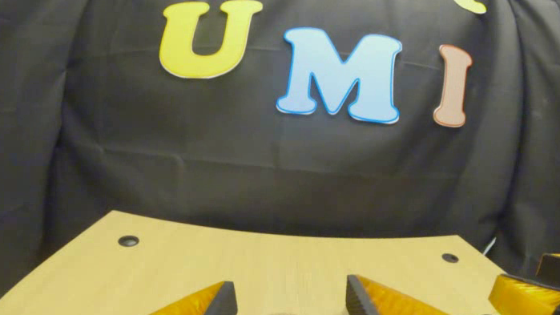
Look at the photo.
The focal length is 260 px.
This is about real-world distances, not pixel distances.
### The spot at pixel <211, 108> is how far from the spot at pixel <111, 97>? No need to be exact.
It's about 0.27 metres.

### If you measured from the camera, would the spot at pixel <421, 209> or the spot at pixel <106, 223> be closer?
The spot at pixel <106, 223> is in front.

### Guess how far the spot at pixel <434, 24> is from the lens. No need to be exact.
Around 0.49 metres.

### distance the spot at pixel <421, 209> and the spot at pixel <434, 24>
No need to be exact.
roughly 0.55 metres

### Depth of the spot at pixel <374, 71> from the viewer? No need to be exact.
Depth: 0.51 metres.

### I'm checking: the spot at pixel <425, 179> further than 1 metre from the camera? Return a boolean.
False

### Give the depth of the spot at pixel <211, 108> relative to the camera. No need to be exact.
Looks like 0.53 metres.

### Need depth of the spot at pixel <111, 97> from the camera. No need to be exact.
It's 0.52 metres away.

